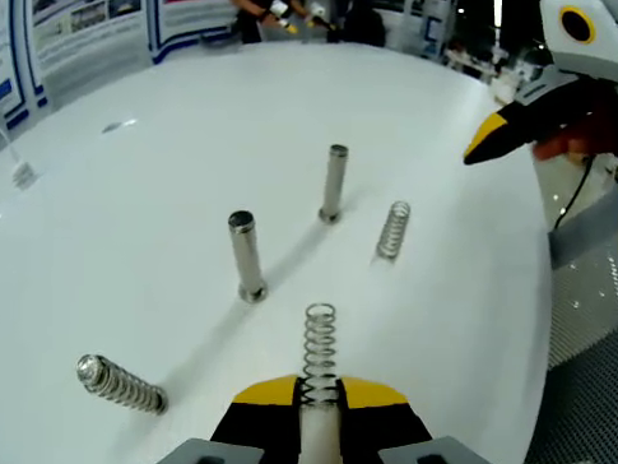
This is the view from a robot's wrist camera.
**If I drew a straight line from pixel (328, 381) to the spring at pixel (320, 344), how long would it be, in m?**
0.021 meters

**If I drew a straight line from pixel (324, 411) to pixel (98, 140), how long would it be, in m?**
0.442 meters

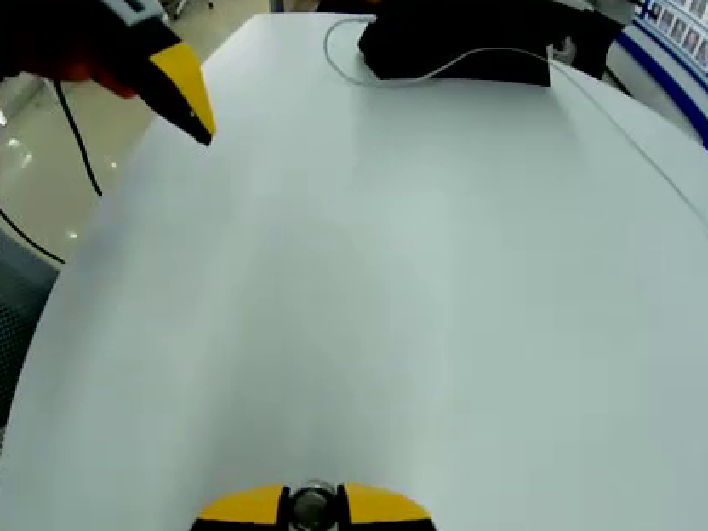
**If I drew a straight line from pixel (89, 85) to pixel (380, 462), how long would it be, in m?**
2.998 meters

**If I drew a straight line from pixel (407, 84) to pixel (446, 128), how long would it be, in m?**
0.076 meters

